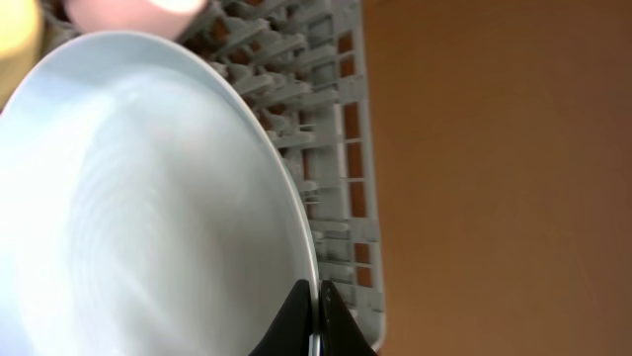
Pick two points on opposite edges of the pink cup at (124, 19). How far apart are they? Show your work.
Actual size ≈ 8.7 cm
Opposite edges: (72, 19), (192, 19)
Size in the image = 192 − 72 = 120 px
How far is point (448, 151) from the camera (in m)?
0.518
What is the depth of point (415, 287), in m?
0.566
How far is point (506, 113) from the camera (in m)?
0.463
